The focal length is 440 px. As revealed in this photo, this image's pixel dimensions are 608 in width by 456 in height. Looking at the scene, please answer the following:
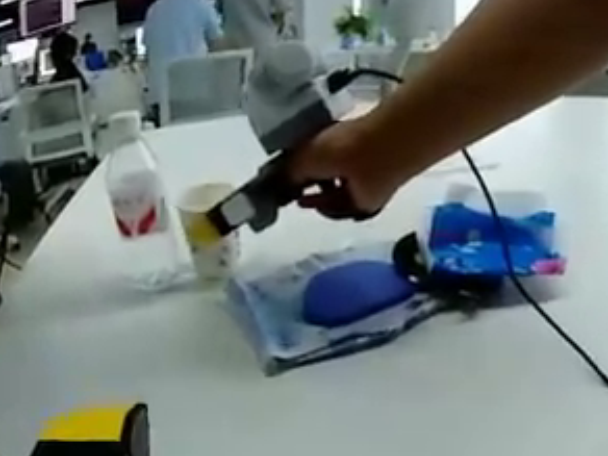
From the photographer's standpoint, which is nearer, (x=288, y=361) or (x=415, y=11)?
(x=288, y=361)

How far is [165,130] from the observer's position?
1.145 metres

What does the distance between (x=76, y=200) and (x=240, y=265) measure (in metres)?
0.421

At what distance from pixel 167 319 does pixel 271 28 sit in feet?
8.650

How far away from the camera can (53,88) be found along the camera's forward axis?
7.721 feet

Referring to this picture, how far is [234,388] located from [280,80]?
22.8 centimetres

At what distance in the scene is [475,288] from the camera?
1.281 feet

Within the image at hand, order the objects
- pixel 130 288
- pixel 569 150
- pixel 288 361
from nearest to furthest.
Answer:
pixel 288 361 < pixel 130 288 < pixel 569 150

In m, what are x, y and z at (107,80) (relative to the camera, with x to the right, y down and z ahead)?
(-2.043, -1.461, 4.003)

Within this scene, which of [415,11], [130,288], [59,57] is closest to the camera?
[130,288]

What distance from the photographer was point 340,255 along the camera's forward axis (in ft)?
1.472

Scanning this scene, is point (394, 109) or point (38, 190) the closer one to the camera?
point (394, 109)

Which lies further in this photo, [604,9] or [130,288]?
[130,288]

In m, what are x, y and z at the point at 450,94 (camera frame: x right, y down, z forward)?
(0.082, -0.077, 0.235)

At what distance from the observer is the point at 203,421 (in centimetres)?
28.4

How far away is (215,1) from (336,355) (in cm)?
267.5

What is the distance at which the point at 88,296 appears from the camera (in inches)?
17.29

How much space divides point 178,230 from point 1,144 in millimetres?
2894

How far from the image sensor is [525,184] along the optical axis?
612 mm

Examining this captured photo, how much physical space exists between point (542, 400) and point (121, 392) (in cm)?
31.5

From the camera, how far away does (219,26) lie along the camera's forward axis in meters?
2.449

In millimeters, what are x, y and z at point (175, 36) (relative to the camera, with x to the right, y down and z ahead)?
(-759, -1069, 2277)

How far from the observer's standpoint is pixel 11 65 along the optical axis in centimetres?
428.9
